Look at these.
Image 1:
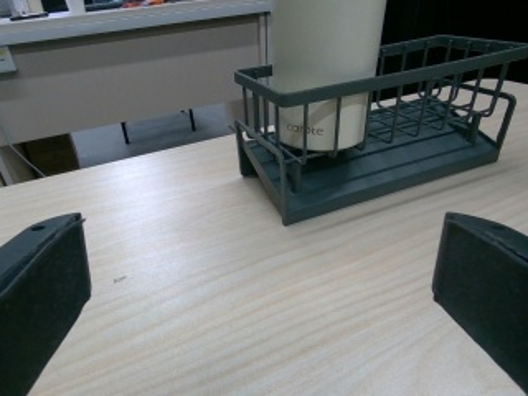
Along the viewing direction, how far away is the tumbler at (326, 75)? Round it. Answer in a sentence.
The distance between the lens and the tumbler at (326, 75) is 0.26 m.

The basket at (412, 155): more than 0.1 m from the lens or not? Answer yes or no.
Yes.

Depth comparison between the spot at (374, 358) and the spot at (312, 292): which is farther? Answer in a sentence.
Comparing the spot at (312, 292) and the spot at (374, 358), the more distant object is the spot at (312, 292).

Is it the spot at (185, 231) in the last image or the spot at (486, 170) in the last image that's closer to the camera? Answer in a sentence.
Between the spot at (185, 231) in the last image and the spot at (486, 170) in the last image, the lens is nearest to the spot at (185, 231) in the last image.

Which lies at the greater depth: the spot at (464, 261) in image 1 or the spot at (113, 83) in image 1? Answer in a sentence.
Of the spot at (464, 261) in image 1 and the spot at (113, 83) in image 1, the one farther from the camera is the spot at (113, 83) in image 1.

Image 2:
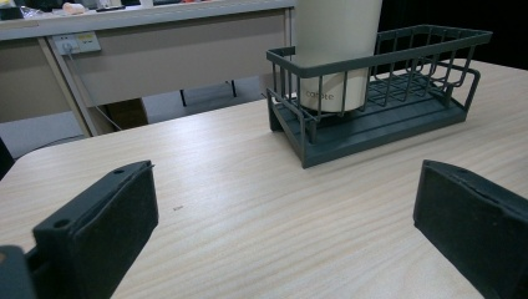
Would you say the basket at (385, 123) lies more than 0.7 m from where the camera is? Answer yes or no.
No.

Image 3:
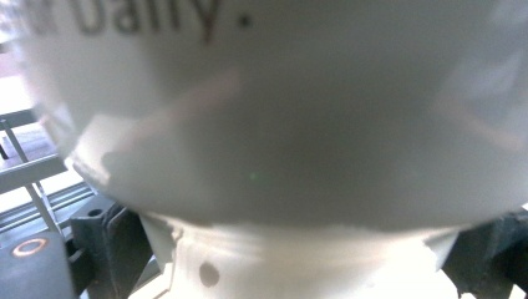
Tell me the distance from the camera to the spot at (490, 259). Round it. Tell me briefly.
The spot at (490, 259) is at a depth of 0.07 m.

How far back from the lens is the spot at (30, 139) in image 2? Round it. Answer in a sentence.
The camera sees the spot at (30, 139) in image 2 at a depth of 1.87 m.

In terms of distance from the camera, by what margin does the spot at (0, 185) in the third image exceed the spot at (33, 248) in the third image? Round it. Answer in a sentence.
From the camera, the spot at (0, 185) in the third image is more distant than the spot at (33, 248) in the third image by 0.05 m.

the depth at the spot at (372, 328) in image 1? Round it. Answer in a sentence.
The distance from the camera to the spot at (372, 328) in image 1 is 0.20 m.

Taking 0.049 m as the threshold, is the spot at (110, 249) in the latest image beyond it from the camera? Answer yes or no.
Yes.

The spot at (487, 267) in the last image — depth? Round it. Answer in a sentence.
The range from the camera to the spot at (487, 267) in the last image is 0.07 m.

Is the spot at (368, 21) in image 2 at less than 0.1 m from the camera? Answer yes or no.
No.

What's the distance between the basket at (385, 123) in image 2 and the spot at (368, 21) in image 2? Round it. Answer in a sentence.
The estimated distance from the spot at (368, 21) in image 2 to the basket at (385, 123) in image 2 is 0.12 m.

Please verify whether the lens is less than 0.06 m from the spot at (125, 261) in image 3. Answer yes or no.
No.

